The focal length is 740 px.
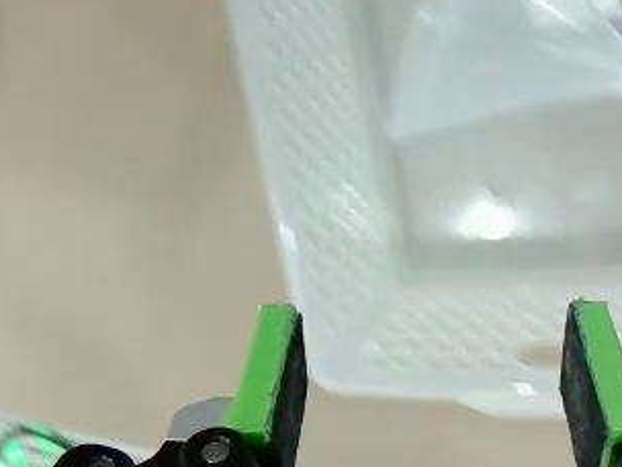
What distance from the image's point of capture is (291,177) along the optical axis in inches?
10.83

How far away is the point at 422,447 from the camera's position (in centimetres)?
38.1

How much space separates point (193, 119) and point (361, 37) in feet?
0.338

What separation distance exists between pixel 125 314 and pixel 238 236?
0.358 ft

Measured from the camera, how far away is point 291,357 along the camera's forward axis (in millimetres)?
139

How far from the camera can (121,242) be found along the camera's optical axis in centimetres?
42.2

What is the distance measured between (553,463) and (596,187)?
14.9cm

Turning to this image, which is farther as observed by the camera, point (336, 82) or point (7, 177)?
point (7, 177)

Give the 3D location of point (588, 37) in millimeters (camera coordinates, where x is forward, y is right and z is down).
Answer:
(271, 109, -77)

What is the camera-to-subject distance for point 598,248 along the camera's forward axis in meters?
0.300

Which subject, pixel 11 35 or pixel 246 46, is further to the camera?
pixel 11 35

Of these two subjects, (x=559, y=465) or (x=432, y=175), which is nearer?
(x=432, y=175)

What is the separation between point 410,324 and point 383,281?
0.084 ft

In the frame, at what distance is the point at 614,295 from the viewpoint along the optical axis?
0.995 feet

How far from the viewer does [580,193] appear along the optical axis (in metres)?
0.295

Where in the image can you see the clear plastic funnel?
(565,37)

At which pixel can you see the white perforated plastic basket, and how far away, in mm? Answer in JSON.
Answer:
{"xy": [260, 60], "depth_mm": 258}

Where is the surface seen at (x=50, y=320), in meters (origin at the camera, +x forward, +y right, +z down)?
(0.482, -0.178, 0.061)

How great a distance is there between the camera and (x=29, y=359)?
1.675 feet
